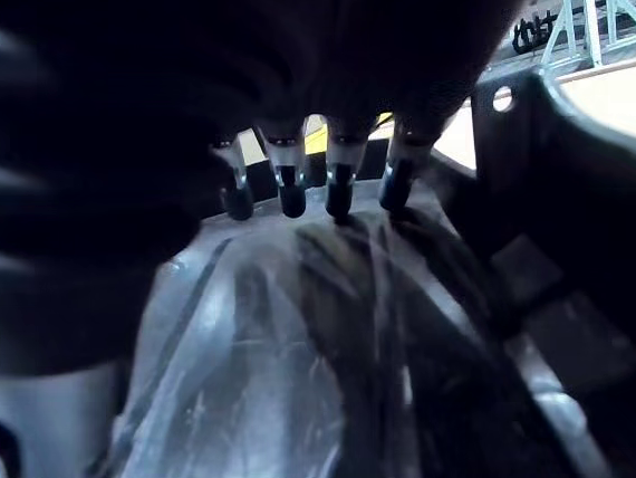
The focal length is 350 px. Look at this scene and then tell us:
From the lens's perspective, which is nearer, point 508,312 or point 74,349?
point 74,349

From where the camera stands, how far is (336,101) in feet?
0.28

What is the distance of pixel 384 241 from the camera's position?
5.83 inches

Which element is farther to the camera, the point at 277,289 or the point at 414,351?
the point at 277,289

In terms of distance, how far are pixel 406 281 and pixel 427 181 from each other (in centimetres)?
5.0

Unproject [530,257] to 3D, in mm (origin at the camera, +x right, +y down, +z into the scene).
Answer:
(64, 6, 109)

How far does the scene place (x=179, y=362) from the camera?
0.13 metres

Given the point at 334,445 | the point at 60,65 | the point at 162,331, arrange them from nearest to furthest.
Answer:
1. the point at 60,65
2. the point at 334,445
3. the point at 162,331

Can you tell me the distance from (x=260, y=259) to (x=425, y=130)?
0.307 feet

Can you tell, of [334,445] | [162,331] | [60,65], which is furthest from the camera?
[162,331]

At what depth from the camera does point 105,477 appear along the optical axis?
0.10 metres

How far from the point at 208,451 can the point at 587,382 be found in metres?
0.11

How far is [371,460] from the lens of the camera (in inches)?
3.41

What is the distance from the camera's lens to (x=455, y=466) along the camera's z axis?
7.9cm

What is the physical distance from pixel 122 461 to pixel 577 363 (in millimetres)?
138

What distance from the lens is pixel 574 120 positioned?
0.09 meters

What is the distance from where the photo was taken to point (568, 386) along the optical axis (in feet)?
0.31

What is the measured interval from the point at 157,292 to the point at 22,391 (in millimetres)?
94

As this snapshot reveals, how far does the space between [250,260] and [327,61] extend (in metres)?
0.11

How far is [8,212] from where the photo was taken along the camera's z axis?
0.164ft

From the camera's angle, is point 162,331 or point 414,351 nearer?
point 414,351

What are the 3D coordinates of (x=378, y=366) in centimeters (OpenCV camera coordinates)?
(1.8, 3.9, 10.6)

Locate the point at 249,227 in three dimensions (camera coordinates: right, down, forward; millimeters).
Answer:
(-38, -6, 192)
